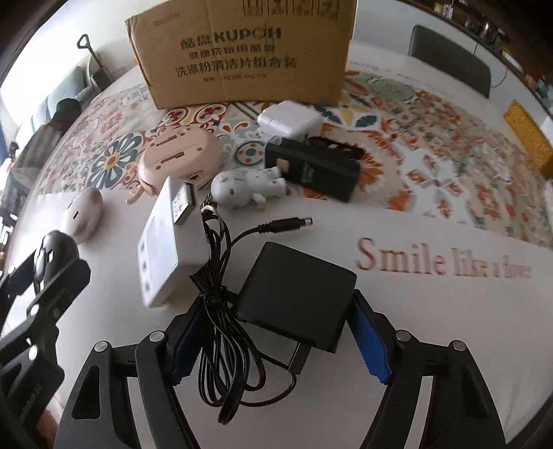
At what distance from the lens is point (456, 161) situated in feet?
0.584

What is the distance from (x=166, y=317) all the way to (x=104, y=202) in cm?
14.6

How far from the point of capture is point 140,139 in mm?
200

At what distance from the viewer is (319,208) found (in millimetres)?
153

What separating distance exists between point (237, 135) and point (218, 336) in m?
0.175

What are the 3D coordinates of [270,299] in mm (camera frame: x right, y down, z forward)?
(-4, 27, 92)

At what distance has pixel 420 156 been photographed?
0.177 meters

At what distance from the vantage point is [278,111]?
6.26 inches

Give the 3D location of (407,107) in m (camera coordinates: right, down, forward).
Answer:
(0.179, -0.184, 0.218)

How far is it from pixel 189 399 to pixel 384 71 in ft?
1.723

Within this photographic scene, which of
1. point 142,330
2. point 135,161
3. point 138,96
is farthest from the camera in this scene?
point 138,96

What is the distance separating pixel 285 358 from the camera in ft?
0.373

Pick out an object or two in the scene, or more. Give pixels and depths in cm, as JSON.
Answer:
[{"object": "white usb hub", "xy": [169, 249], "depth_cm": 8.8}]

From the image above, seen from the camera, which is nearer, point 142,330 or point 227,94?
point 142,330

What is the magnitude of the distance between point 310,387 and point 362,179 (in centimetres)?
15.9

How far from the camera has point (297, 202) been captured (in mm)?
155

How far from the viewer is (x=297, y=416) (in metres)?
0.098

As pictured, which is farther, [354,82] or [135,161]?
[354,82]
